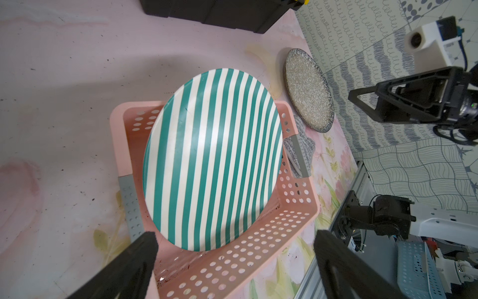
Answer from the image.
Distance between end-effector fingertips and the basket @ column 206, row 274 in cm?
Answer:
15.8 cm
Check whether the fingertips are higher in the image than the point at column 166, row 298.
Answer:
Yes
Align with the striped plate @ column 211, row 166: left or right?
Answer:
Left
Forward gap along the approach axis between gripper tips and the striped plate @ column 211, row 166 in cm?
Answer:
13.0 cm
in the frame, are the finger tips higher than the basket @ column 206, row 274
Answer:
Yes
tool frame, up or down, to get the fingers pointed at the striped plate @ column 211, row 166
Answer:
Down
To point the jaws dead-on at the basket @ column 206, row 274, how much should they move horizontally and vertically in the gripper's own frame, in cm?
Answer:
3.7 cm left; 14.2 cm down
